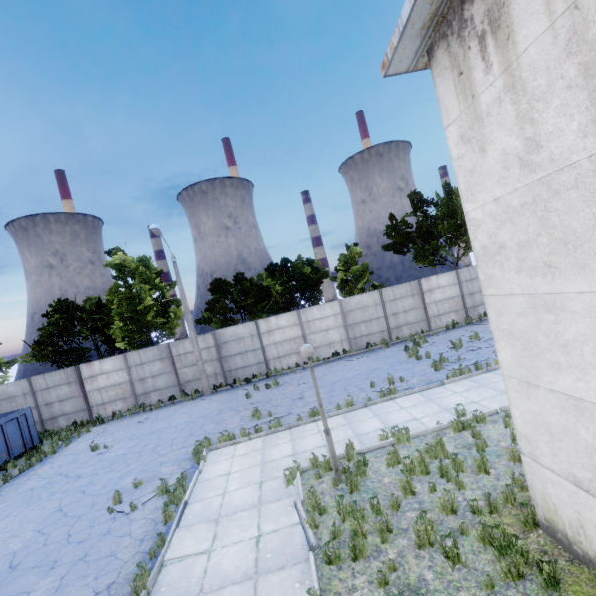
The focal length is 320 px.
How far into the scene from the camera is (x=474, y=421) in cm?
853

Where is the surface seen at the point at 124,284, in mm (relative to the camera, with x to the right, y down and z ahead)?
(-12295, -912, 22728)

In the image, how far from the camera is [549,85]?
3.40 m

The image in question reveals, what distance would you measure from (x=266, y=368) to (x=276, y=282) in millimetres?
8157

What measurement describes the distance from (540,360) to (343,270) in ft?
76.8

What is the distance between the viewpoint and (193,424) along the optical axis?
1490cm

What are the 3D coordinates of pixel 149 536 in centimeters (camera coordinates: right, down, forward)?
(-351, 565, 747)

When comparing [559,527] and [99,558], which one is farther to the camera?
[99,558]

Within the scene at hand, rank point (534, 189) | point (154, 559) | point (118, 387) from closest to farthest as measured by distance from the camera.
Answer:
1. point (534, 189)
2. point (154, 559)
3. point (118, 387)

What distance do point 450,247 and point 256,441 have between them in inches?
840

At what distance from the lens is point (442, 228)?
82.1 feet

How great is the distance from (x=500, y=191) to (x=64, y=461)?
1862 centimetres

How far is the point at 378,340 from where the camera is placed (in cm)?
2209

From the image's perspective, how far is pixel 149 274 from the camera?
22.0m

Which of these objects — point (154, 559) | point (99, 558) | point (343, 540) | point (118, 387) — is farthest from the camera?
point (118, 387)

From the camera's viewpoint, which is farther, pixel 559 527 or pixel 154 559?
pixel 154 559

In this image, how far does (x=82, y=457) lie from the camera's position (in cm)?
1413

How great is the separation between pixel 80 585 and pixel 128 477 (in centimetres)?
472

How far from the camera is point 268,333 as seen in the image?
2145 centimetres

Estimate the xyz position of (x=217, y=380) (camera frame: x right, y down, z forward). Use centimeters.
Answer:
(-532, 549, 2108)

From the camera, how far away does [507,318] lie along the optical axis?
4.79 metres

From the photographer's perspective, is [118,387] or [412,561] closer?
[412,561]

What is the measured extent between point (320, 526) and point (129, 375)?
1811 centimetres
